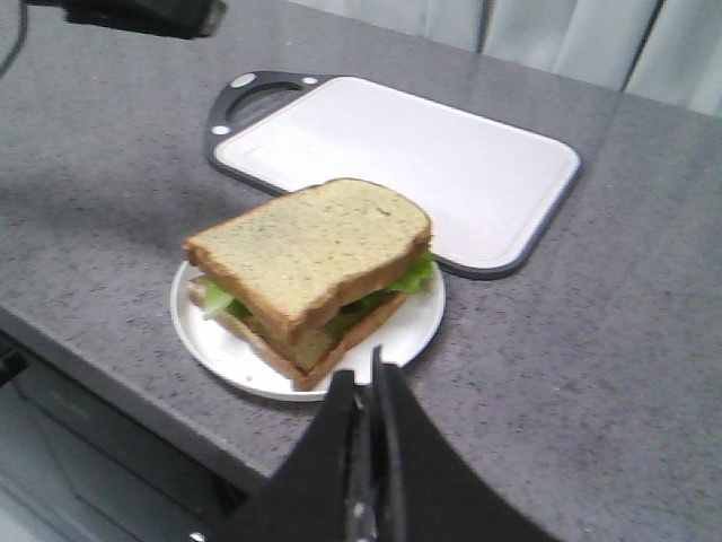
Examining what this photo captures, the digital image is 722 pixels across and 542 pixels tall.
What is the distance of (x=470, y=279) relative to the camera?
42.6 centimetres

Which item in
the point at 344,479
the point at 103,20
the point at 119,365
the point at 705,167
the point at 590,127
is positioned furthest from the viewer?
the point at 590,127

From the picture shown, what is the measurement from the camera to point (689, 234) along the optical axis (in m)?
0.485

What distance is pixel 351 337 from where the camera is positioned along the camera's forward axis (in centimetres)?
35.3

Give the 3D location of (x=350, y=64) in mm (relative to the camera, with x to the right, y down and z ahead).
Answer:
(-9, -246, 712)

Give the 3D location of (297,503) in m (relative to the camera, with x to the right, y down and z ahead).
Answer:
(-0.007, 0.030, 0.069)

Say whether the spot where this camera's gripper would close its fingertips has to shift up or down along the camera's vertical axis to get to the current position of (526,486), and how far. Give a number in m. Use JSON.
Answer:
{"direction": "down", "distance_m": 0.092}

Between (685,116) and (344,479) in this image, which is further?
(685,116)

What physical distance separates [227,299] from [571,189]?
0.350m

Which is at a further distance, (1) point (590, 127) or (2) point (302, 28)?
(2) point (302, 28)

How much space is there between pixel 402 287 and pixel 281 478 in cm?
29.0

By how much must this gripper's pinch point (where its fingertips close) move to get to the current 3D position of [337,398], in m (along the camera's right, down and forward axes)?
(-0.006, -0.007, -0.019)

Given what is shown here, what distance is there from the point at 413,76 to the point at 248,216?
1.321ft

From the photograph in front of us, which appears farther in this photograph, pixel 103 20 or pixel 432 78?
pixel 432 78

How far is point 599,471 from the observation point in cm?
31.4

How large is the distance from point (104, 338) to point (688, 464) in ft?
1.194

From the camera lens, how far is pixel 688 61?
2.116ft

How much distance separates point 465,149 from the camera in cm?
55.6

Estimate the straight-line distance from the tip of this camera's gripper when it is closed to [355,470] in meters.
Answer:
0.034

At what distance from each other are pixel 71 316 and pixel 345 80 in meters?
0.416

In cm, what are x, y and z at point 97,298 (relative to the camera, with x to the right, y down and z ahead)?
(-18.1, 2.8, 39.0)

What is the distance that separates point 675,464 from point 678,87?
51.1cm

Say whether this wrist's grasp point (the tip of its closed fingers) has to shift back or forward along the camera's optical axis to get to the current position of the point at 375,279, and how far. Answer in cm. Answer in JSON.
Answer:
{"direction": "forward", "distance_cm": 21.6}

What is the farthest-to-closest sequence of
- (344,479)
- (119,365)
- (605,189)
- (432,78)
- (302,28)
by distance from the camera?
(302,28)
(432,78)
(605,189)
(119,365)
(344,479)

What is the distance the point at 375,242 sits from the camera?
349 millimetres

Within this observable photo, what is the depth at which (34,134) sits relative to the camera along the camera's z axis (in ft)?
1.787

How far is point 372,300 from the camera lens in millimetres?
367
